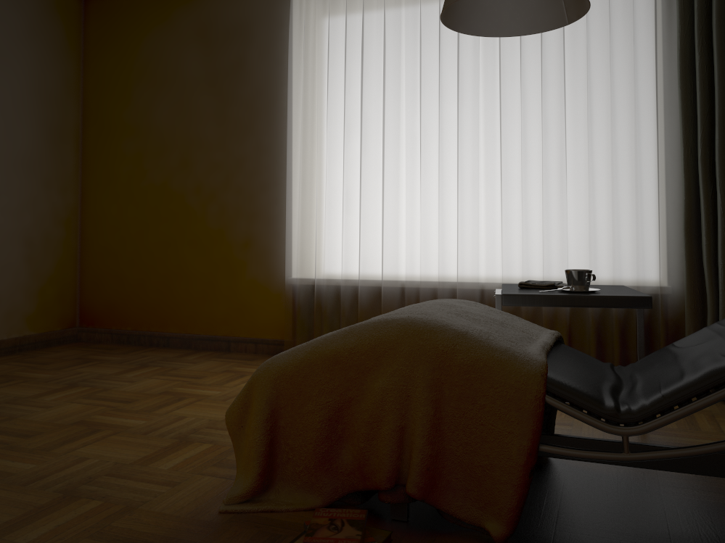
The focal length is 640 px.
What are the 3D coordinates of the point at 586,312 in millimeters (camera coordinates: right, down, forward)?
(1133, 206, 3279)

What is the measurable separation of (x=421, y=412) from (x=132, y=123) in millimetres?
3481

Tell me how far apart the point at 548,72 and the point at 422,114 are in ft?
2.28

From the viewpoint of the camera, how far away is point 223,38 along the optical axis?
4.04 meters

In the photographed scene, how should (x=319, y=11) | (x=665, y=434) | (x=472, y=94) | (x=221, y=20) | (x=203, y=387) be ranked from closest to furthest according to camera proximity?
(x=665, y=434) → (x=203, y=387) → (x=472, y=94) → (x=319, y=11) → (x=221, y=20)

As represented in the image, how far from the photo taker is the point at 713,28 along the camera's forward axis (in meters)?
2.76

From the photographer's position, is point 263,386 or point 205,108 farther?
point 205,108

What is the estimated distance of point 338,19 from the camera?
3682 millimetres

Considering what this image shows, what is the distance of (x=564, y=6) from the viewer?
6.61 feet

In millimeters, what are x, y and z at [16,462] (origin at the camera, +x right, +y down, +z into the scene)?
(-1107, 609, 2109)

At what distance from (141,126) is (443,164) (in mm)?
2165

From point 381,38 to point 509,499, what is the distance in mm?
2770

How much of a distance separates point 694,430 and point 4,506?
7.53ft

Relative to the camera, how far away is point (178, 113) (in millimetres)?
4187

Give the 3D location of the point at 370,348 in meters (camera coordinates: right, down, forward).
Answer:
(0.02, 0.20, 1.69)

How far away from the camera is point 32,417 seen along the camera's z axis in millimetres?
2624

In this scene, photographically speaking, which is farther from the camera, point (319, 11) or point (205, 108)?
point (205, 108)

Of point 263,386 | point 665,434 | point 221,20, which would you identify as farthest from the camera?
point 221,20

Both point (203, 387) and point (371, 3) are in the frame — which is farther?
point (371, 3)

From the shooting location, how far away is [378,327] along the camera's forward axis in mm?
1703

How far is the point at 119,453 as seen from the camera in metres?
2.20

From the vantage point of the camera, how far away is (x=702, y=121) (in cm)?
285

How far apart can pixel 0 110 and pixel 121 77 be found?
810 millimetres
